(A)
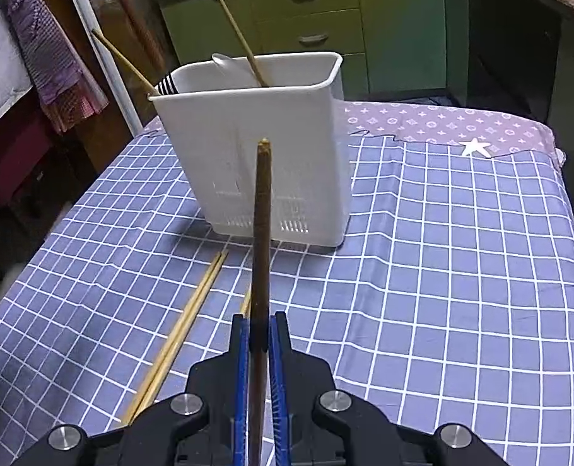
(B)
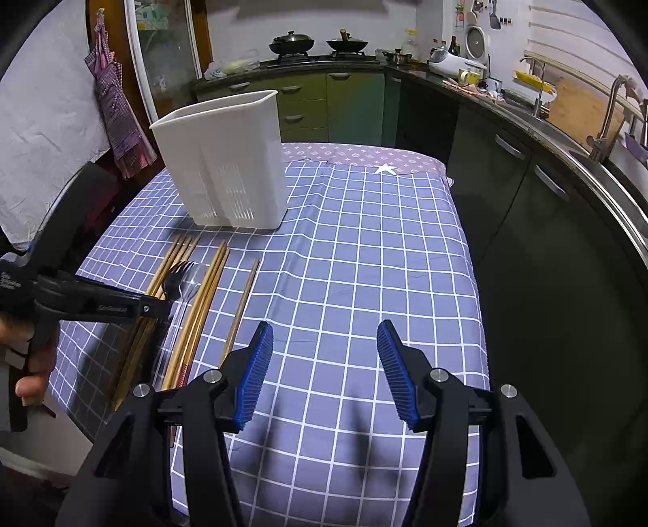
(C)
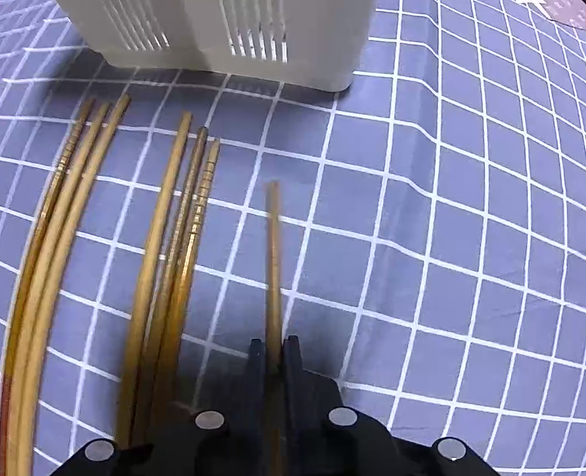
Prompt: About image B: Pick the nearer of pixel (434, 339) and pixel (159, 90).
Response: Pixel (434, 339).

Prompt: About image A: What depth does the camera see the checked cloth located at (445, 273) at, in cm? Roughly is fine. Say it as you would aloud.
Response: Thirty-one centimetres.

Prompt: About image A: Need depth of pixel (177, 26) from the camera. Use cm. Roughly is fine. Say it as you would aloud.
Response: One hundred fifty-six centimetres.

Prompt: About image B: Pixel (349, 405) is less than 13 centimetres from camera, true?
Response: No.

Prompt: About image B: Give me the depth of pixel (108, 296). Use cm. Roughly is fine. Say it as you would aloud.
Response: Fourteen centimetres.

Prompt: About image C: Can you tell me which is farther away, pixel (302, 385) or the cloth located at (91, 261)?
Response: The cloth located at (91, 261).

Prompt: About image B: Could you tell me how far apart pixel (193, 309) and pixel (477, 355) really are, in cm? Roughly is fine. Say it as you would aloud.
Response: Twenty-eight centimetres.

